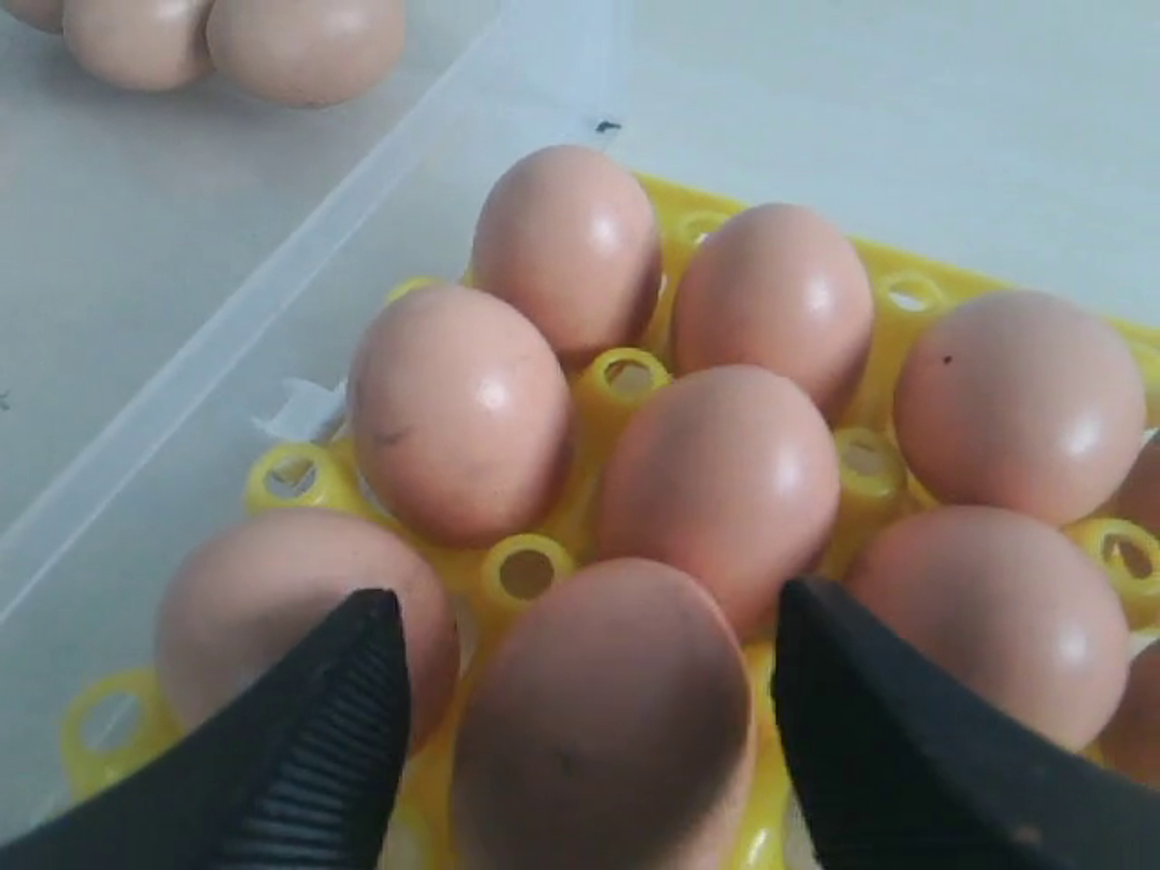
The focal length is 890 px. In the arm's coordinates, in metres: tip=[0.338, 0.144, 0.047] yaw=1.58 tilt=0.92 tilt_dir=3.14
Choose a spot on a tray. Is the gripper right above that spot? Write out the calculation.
Tray: pixel (526, 571)
Going straight down, the gripper lands at: (589, 652)
Offset right in the image ≈ -0.009 m
Offset up in the image ≈ 0.020 m
Image right, in the arm's axes = (cos(yaw), sin(yaw)) = (cos(1.58), sin(1.58)) = (-0.009, 1.000)
Image up, in the arm's axes = (-sin(yaw), cos(yaw)) = (-1.000, -0.009)
Move = offset right · image right + offset up · image up = -0.009 · (-0.009, 1.000) + 0.020 · (-1.000, -0.009) = (-0.020, -0.009) m
Target = tip + move = (0.338, 0.144) + (-0.020, -0.009) = (0.318, 0.135) m
Length of the move = √((-0.020)² + (-0.009)²) = 0.022 m
Lined up (within 0.02 m)? 0.022 ≥ 0.02, so no
